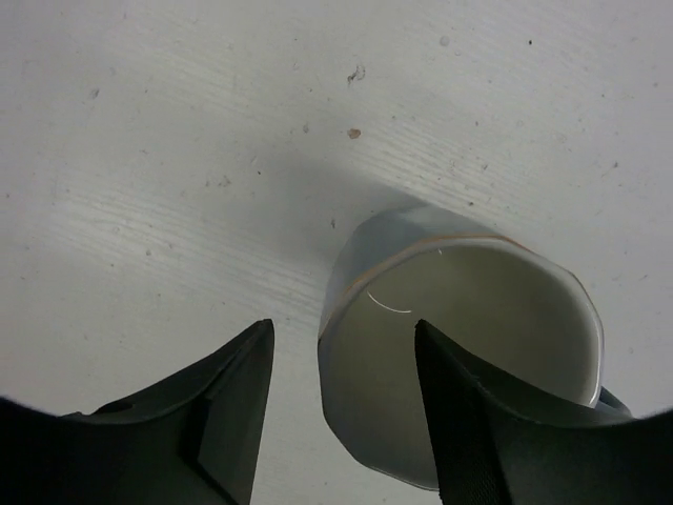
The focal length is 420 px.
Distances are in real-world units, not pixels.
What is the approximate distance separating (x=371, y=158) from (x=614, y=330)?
178mm

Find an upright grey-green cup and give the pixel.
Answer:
[462, 337]

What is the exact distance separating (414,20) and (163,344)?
218mm

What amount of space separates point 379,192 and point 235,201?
0.248 feet

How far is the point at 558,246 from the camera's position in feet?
0.75

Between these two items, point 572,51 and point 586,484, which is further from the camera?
point 572,51

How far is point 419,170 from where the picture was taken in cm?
21.5

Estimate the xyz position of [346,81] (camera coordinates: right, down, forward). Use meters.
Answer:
(0.001, -0.087, 0.202)

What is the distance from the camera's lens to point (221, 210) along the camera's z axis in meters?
0.22

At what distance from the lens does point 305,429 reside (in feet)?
0.84

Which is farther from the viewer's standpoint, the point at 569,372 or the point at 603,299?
the point at 603,299

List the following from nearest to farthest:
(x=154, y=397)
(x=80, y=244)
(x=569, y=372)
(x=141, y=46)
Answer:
(x=154, y=397), (x=569, y=372), (x=141, y=46), (x=80, y=244)

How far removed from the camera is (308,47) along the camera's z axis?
19.8 centimetres

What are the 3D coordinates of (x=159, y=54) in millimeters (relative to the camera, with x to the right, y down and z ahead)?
(-89, -98, 196)

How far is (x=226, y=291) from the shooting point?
0.23m

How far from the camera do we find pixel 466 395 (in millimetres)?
79

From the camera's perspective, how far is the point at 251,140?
0.684 feet

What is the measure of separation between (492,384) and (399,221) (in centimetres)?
14.4
